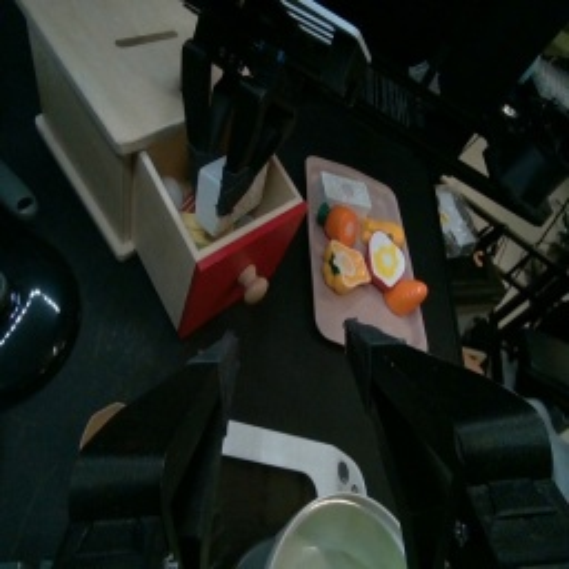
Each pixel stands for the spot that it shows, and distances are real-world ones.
**What distance separates the spot at x=163, y=21 from the spot at x=114, y=512?**
The spot at x=163, y=21 and the spot at x=114, y=512 sit about 0.340 m from each other.

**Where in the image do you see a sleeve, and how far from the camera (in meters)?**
This image doesn't seem to have a sleeve in it.

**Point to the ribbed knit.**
I can't see the ribbed knit here.

**What's the z-distance of the small wooden box at x=123, y=90 from the camera?**
Judging by eye, the small wooden box at x=123, y=90 is 0.266 m from the camera.

